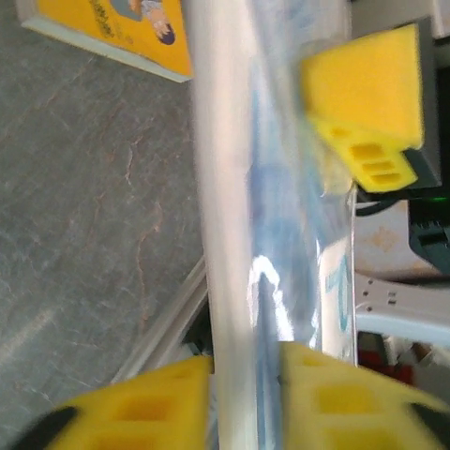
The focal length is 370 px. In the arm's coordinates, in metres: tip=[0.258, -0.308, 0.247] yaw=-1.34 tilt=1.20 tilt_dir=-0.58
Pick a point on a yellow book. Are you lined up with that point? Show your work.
Yellow book: at (141, 33)
Where the gripper would land if lowered vertically: left of the picture
Offset right in the picture ≈ 0.150 m
Offset up in the picture ≈ 0.307 m
Picture right, in the arm's axes = (cos(yaw), sin(yaw)) = (cos(-1.34), sin(-1.34)) = (0.229, -0.973)
Picture up, in the arm's axes = (-sin(yaw), cos(yaw)) = (0.973, 0.229)
Move = offset right × picture right + offset up × picture up = 0.150 × (0.229, -0.973) + 0.307 × (0.973, 0.229) = (0.333, -0.076) m
Target = tip + move = (0.258, -0.308) + (0.333, -0.076) = (0.591, -0.384) m
Length of the move = √(0.333² + (-0.076)²) = 0.342 m
Lined up (within 0.02 m)? 0.342 ≥ 0.02, so no
